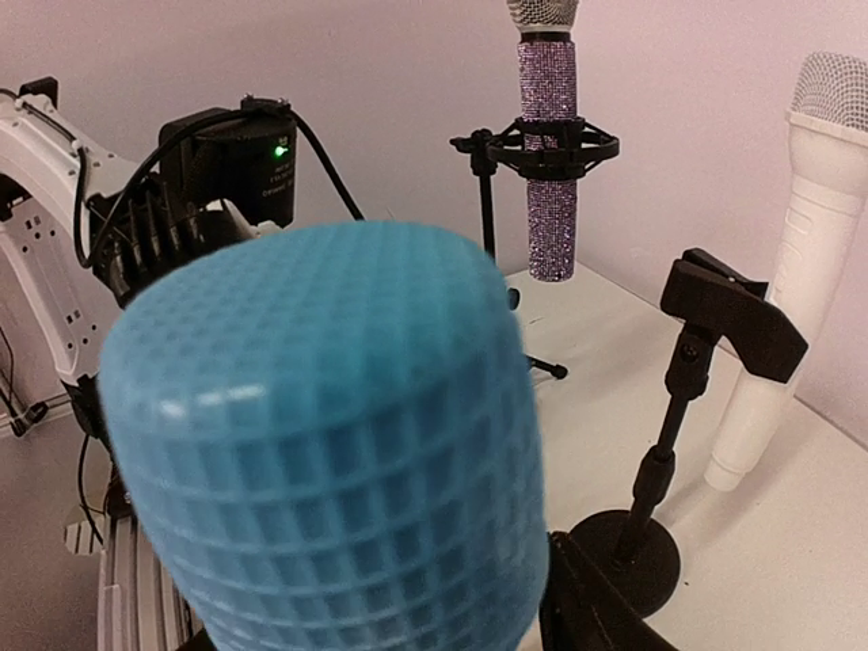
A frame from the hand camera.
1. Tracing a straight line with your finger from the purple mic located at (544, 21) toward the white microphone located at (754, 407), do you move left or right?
right
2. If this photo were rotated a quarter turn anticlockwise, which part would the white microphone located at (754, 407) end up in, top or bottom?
top
